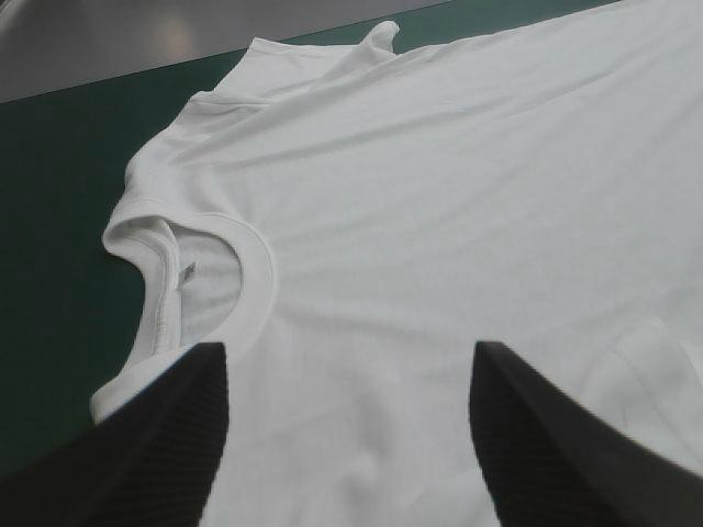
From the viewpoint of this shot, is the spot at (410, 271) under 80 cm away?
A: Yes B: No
A

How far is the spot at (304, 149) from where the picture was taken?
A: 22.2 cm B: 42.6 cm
B

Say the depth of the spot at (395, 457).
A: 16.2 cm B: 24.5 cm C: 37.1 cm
B

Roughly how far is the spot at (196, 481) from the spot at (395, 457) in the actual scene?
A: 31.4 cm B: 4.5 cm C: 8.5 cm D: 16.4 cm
D

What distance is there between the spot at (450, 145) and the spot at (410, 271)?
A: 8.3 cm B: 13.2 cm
B

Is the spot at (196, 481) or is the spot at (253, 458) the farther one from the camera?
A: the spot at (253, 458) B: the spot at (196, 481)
A

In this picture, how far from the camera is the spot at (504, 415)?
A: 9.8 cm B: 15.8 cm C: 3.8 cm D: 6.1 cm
A

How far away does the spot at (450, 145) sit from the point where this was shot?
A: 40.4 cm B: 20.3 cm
A

